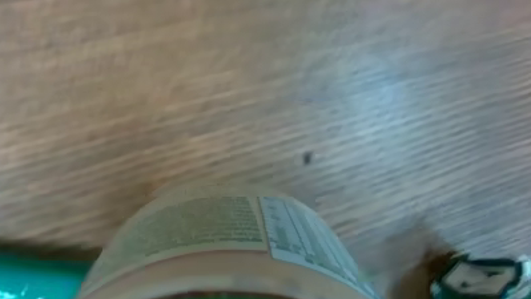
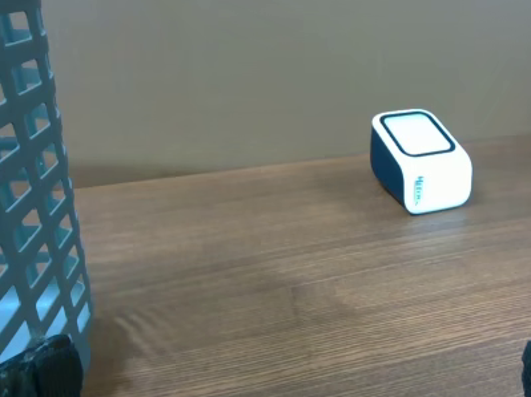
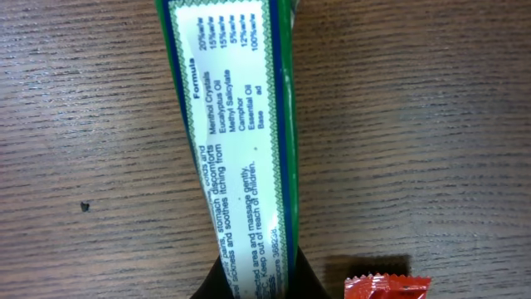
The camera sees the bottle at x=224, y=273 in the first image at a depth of 0.06 m.
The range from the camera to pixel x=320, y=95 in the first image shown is 0.16 m.
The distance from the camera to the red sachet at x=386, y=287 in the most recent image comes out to 0.10 m.
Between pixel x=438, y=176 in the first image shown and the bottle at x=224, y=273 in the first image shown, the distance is 0.14 m.
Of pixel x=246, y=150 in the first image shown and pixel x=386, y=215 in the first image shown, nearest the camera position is pixel x=246, y=150 in the first image shown.
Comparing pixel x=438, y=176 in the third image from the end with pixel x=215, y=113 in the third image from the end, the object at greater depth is pixel x=438, y=176 in the third image from the end.
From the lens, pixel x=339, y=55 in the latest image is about 0.09 m away.
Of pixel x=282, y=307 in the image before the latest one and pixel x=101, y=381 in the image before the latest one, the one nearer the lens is pixel x=101, y=381 in the image before the latest one.
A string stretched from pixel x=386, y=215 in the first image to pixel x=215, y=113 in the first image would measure 0.08 m.
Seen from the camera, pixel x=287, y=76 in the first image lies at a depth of 0.15 m.
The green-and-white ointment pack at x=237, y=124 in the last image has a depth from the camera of 0.05 m.
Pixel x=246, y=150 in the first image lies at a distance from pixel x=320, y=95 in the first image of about 0.03 m.
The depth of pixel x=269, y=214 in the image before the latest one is 0.51 m.
